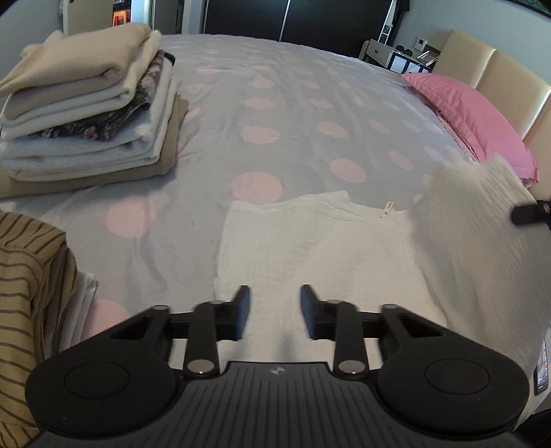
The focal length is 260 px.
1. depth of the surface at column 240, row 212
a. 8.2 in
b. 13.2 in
b. 13.2 in
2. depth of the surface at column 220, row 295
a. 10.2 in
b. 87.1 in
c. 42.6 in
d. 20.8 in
a. 10.2 in
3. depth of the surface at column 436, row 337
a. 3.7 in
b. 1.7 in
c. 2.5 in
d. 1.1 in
c. 2.5 in
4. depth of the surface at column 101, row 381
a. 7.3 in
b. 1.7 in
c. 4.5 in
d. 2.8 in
b. 1.7 in
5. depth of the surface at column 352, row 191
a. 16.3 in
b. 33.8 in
a. 16.3 in
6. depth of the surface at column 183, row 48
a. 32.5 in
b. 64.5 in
a. 32.5 in
